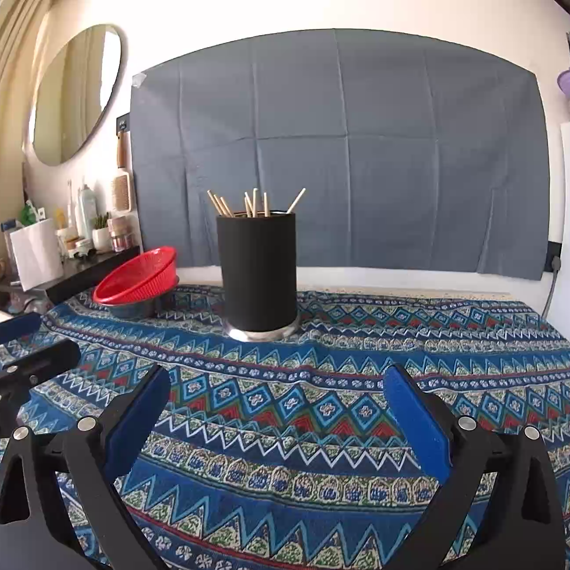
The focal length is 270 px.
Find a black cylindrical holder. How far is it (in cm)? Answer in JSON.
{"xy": [255, 248], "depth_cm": 32.4}
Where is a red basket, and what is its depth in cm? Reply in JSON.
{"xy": [148, 279], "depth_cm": 38.9}
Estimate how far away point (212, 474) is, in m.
0.174
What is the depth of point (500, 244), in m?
0.482
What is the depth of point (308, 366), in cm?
29.4
